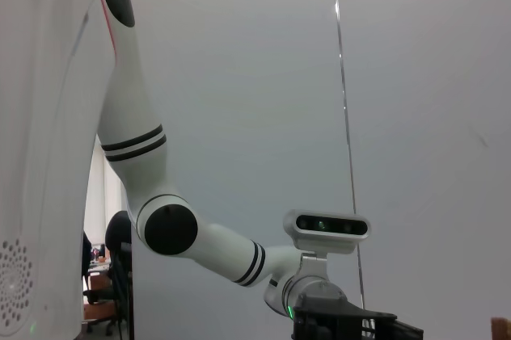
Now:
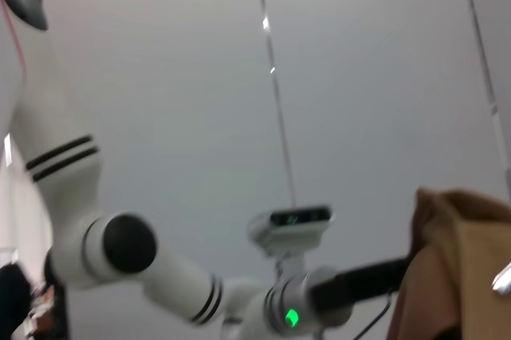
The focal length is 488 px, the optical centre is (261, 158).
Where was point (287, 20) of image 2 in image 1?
[360, 12]
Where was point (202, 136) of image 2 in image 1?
[267, 125]
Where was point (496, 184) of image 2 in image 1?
out of view
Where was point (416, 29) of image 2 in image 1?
[496, 27]
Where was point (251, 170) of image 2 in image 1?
[313, 161]
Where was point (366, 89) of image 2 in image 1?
[438, 86]
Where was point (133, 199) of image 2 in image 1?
[197, 180]
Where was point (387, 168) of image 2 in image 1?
[453, 169]
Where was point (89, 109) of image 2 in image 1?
[161, 91]
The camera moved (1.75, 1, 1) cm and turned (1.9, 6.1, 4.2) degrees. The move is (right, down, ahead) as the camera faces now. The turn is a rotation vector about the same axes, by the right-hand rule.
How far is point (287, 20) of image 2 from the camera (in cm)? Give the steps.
In image 1: (360, 12)
Lens distortion: small
With the camera's turn undone = (360, 12) rotated by (-1.9, -6.1, -4.2) degrees = (296, 27)
Shift in x = 296 - 287 = 9 px, too small to triangulate
Depth by eye ~ 88.1 cm
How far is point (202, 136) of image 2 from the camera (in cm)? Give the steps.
In image 1: (267, 125)
Lens distortion: small
With the camera's turn undone = (267, 125) rotated by (-1.9, -6.1, -4.2) degrees = (213, 143)
Shift in x = 213 - 202 = 11 px
Pixels from centre = 213 - 261 = -48 px
Depth = (focal length * move right - pixels from centre * move ahead) / shift = (488 * 1.75 - (-48) * 1) / 11 = (854 - (-48)) / 11 = 902 / 11 = 82.0 cm
